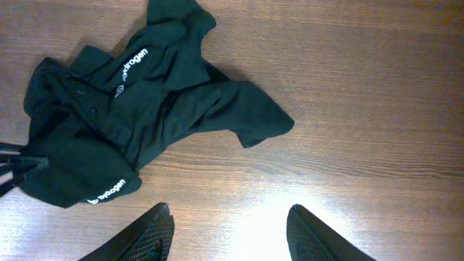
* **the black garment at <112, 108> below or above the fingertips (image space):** Above
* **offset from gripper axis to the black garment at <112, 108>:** Left 18.4 centimeters, down 4.9 centimeters
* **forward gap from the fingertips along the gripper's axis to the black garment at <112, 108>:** 27.0 centimeters
